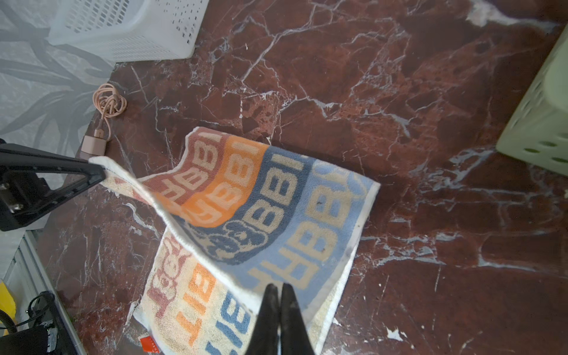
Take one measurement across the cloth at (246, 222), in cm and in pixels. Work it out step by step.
Actual span ≈ 26.4 cm
Opposite edges: (106, 172), (349, 259)
Apparent span = sqrt((349 - 106)^2 + (259 - 172)^2) = 258 px
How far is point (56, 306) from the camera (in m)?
0.402
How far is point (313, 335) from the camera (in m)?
0.201
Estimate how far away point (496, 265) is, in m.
0.158
